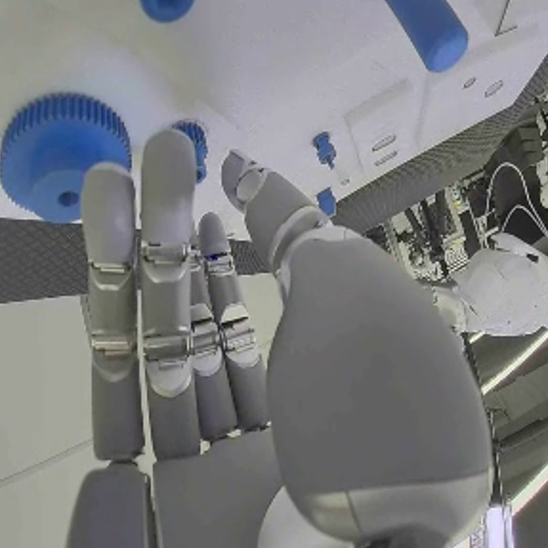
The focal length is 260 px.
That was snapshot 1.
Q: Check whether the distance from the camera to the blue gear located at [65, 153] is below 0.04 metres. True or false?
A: False.
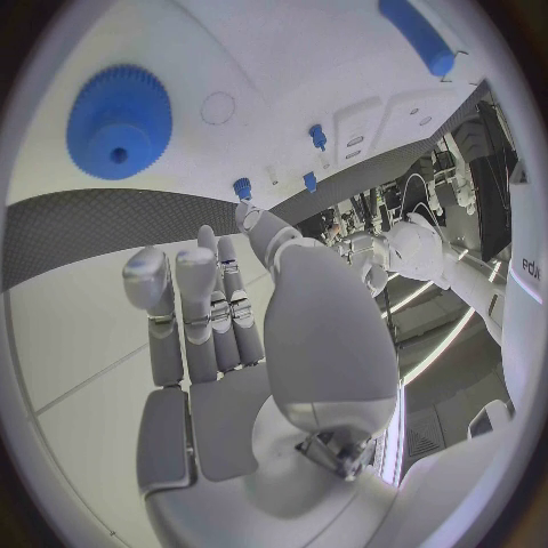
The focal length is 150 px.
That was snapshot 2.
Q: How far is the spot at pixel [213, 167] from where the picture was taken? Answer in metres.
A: Around 0.13 metres.
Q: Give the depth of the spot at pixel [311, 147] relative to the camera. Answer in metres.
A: Around 0.16 metres.
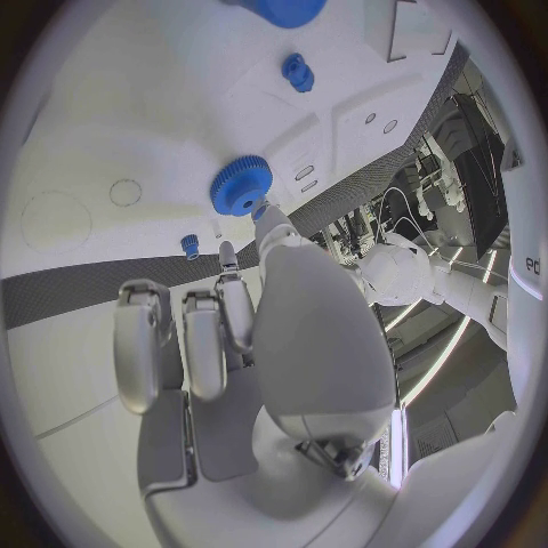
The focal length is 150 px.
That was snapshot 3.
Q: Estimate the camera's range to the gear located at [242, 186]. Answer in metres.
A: Around 0.12 metres.
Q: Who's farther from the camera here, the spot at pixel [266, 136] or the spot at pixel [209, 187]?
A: The spot at pixel [209, 187].
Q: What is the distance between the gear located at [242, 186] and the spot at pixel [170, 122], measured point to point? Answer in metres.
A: Around 0.07 metres.
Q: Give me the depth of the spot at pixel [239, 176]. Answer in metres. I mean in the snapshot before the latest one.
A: Around 0.17 metres.
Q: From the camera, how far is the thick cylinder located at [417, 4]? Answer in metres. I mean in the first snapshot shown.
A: Around 0.06 metres.
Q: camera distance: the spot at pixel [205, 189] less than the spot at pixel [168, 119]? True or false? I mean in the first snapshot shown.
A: False.
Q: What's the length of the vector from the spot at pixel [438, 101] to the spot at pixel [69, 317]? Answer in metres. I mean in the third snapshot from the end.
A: Around 1.21 metres.
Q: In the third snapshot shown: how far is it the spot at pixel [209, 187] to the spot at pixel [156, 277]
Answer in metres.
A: Around 0.18 metres.
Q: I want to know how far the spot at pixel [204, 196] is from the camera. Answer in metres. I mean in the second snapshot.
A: Around 0.17 metres.
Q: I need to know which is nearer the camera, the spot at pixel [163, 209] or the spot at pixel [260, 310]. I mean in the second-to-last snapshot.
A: The spot at pixel [163, 209].
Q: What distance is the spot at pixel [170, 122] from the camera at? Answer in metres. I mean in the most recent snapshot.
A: Around 0.06 metres.
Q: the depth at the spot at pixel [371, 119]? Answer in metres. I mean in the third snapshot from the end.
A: Around 0.18 metres.
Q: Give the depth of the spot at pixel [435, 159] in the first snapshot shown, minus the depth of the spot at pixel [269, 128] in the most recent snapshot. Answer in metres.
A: 0.23 metres.
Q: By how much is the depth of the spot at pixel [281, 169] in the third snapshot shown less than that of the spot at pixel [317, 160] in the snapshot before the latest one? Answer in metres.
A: 0.05 metres.
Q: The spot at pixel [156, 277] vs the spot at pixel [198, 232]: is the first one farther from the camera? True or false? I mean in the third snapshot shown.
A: True.
